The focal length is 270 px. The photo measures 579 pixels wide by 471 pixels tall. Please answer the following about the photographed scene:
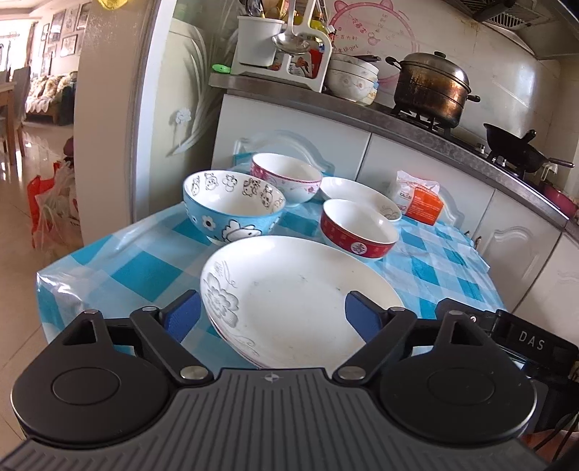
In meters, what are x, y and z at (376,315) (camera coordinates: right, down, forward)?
(0.042, 0.036, 0.103)

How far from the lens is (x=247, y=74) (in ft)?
1.953

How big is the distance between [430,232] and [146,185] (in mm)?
637

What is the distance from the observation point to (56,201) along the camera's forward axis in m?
0.840

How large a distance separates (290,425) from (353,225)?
36.8 centimetres

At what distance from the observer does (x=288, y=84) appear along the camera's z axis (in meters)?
0.576

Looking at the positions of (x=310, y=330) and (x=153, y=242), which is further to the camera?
(x=153, y=242)

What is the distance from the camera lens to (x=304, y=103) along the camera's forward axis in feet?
1.909

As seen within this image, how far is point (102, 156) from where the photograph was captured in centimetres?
49.7

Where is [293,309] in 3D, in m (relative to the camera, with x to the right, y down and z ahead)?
(0.015, 0.069, 0.224)

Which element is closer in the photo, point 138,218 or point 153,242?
point 153,242

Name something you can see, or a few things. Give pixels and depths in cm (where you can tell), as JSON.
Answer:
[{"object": "shallow white plate", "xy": [358, 195]}, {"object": "red-banded white bowl", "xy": [358, 228]}, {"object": "pink floral band", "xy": [285, 178]}, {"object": "orange-and-white packet", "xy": [419, 197], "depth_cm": 54.1}]

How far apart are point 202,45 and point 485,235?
938 millimetres

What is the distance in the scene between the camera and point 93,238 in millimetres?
625

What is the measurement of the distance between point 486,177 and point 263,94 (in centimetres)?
61.6

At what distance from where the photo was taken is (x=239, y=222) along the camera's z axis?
0.843 feet

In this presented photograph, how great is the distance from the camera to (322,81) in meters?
0.562

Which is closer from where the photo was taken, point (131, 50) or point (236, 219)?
point (236, 219)
